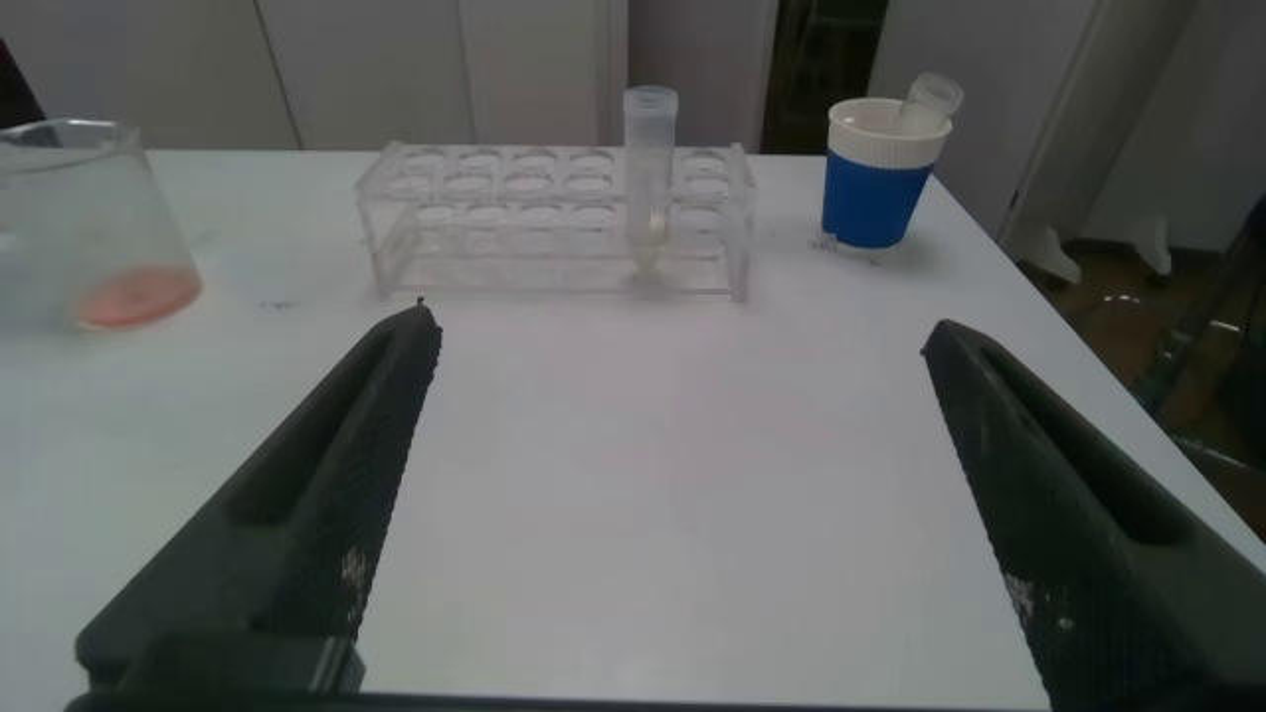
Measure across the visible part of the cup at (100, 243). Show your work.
True span ≈ 12.3 cm
Opposite edges: (100, 123), (100, 329)
Span in pixels = 329 - 123 = 206 px
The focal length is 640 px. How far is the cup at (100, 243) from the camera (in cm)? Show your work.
Depth = focal length * true span / span in pixels = 640 * 12.3 / 206 = 38.2 cm
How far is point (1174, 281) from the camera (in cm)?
169.7
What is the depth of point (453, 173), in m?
0.419
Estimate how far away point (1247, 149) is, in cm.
160.2
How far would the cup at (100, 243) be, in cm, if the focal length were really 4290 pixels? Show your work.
Depth = focal length * true span / span in pixels = 4290 * 12.3 / 206 = 256.2 cm
